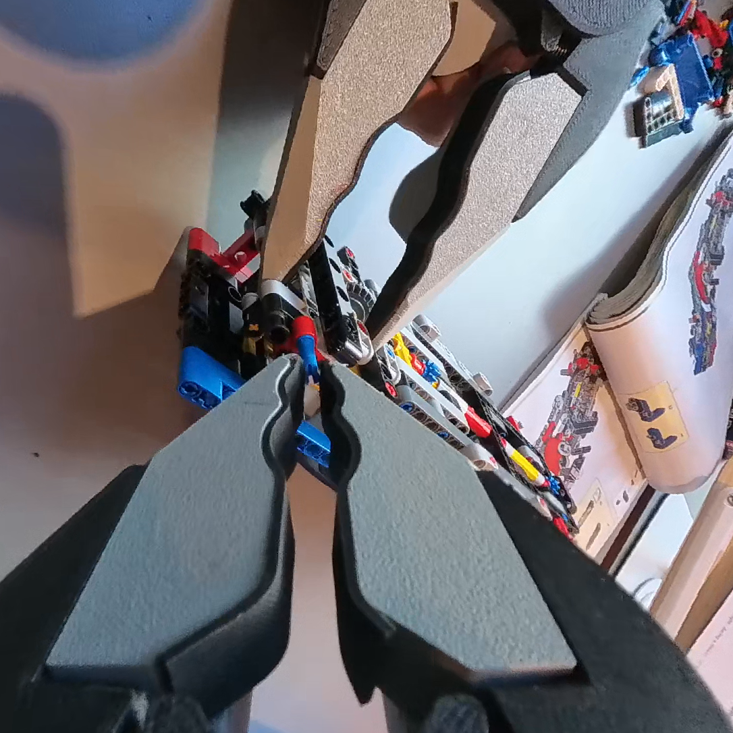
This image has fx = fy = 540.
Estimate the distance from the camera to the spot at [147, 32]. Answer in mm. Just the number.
207
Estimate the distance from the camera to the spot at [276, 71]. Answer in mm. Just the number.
242
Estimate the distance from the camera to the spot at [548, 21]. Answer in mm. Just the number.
172
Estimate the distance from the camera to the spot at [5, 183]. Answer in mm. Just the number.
183
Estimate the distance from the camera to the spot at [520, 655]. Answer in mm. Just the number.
65
